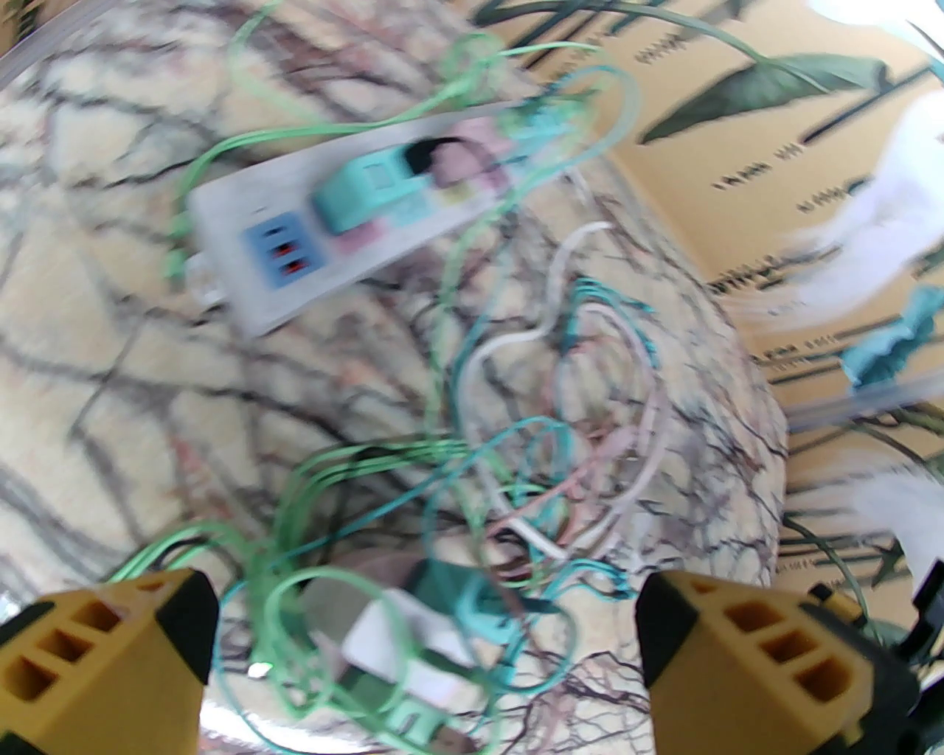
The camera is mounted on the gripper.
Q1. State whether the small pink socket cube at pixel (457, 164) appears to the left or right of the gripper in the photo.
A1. Right

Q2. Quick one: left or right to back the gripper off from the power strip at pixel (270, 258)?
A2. Right

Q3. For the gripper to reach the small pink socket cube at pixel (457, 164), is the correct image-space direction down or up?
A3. Up

